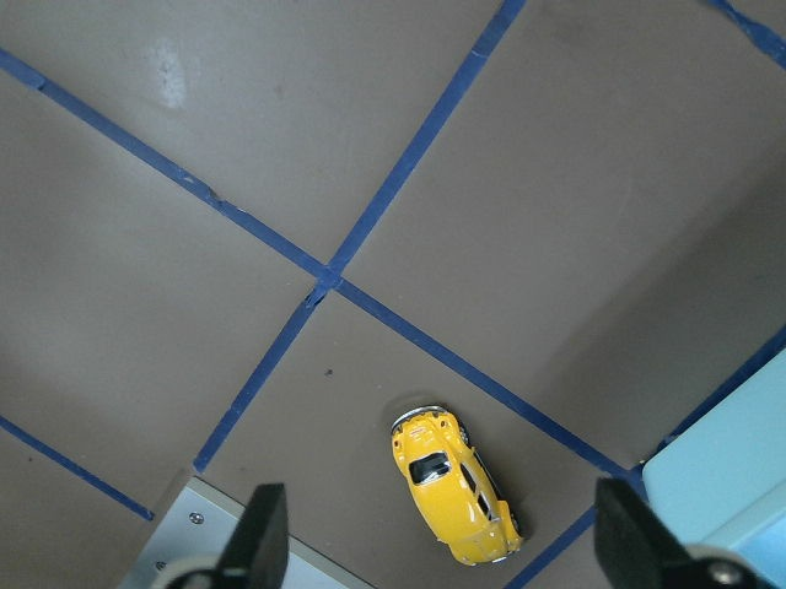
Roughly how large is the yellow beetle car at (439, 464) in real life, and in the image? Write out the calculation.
Actual span: about 11.0 cm
Endpoints: (409, 411), (494, 561)
Span in pixels = sqrt((494 - 409)^2 + (561 - 411)^2) = 172 px
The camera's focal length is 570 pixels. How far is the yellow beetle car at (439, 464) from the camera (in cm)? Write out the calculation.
Distance = focal length * actual span / span in pixels = 570 * 11.0 / 172 = 36.5 cm
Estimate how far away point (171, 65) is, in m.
0.327
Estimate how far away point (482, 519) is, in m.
0.348
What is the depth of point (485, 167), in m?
0.321
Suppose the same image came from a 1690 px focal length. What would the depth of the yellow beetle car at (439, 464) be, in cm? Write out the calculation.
Distance = focal length * actual span / span in pixels = 1690 * 11.0 / 172 = 108.1 cm
